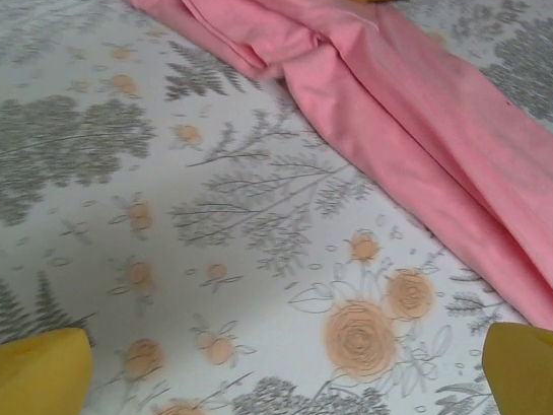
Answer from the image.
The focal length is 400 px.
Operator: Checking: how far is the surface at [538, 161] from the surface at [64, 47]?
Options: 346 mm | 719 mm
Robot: 346 mm
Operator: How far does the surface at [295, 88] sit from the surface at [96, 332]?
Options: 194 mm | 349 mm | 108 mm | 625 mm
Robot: 194 mm
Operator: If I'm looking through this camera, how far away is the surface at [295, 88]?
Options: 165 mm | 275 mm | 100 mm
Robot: 275 mm
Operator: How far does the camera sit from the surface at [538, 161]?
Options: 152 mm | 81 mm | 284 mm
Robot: 284 mm
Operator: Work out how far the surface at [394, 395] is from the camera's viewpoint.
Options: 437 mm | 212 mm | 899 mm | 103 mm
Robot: 212 mm
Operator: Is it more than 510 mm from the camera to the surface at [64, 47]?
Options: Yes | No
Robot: No
